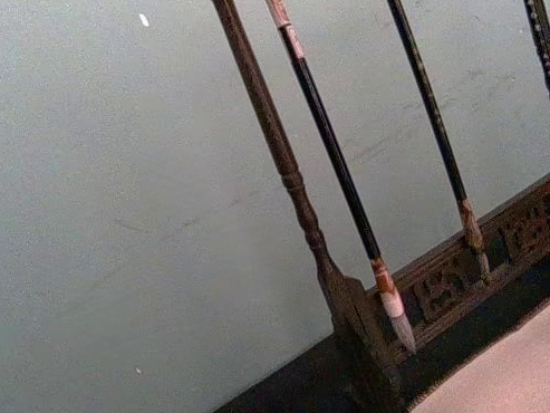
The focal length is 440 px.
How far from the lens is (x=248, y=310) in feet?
1.71

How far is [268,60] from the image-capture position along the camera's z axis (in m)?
0.50

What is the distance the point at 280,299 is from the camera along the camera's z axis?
0.53 metres

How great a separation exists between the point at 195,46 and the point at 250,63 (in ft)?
0.71

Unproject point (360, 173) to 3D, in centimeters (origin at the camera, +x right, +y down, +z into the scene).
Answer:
(10.8, -4.2, 55.2)

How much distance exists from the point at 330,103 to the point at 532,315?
315 millimetres

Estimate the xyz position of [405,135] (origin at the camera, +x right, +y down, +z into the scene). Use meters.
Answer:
(0.170, -0.092, 0.565)

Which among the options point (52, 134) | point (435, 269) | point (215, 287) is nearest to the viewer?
point (435, 269)

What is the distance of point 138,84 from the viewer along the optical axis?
0.46 m

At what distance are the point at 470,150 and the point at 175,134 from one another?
40.1 cm

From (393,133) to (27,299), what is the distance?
1.500 feet

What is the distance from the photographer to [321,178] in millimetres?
527

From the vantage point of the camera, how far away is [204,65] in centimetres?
47.4

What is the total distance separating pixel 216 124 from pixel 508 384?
379 millimetres

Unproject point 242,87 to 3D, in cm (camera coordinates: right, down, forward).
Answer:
(-3.6, -13.3, 48.8)

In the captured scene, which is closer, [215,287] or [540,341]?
[540,341]

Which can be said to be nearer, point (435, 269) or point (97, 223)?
point (435, 269)

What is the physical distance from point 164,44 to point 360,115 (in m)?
0.24

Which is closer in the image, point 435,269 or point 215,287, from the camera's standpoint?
point 435,269

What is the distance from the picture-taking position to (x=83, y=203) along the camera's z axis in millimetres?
453

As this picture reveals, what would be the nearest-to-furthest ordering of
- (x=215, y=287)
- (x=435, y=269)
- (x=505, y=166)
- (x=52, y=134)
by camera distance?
(x=435, y=269) → (x=52, y=134) → (x=215, y=287) → (x=505, y=166)

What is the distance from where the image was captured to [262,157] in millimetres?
504

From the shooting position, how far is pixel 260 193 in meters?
0.51
